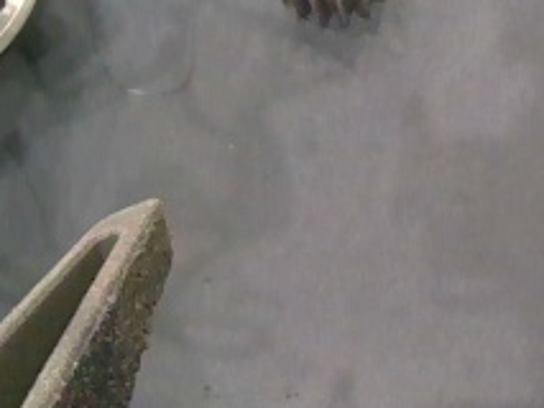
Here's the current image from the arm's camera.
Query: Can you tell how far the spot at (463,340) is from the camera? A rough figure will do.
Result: It's 31 centimetres away.
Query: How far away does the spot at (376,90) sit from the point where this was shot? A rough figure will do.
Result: The camera is 35 centimetres from the spot at (376,90).
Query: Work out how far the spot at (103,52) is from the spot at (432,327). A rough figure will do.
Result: It comes to 18 centimetres.
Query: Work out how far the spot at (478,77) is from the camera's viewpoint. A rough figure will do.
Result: Its depth is about 34 centimetres.
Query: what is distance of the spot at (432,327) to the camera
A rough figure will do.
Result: Somewhere near 32 centimetres.
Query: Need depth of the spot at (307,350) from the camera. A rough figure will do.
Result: Maybe 33 centimetres.
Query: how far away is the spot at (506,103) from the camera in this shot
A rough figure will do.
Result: That's 33 centimetres.
